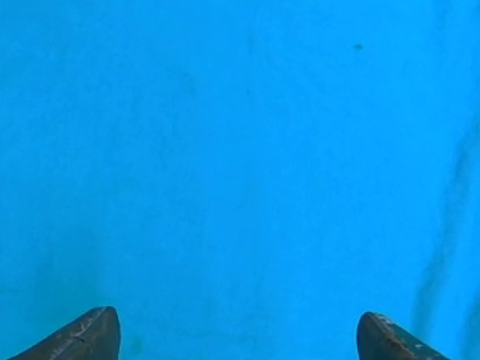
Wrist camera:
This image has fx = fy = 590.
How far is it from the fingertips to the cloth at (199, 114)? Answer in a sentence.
The gap from the gripper tips to the cloth at (199, 114) is around 22.6 cm.
